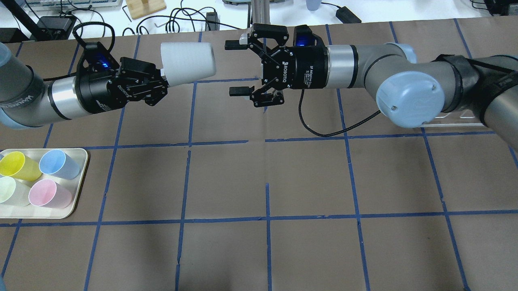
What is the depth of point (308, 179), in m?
0.827
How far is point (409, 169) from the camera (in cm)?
82.6
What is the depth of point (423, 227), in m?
0.751
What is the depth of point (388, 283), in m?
0.705
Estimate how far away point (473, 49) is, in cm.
98.5
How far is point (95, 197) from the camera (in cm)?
83.9
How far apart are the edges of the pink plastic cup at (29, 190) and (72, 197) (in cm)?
10.6
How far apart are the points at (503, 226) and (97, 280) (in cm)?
107.9
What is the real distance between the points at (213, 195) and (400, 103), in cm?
58.5
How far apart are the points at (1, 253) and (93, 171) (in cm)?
31.1
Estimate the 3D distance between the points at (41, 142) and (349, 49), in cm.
99.2
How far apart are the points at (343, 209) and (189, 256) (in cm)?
43.8
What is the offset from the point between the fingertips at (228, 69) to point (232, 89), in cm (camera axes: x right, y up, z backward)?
0.3, -3.0, -3.1
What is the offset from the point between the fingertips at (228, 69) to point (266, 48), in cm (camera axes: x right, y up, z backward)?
6.8, 3.3, 1.3
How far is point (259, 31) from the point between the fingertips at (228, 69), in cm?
9.3
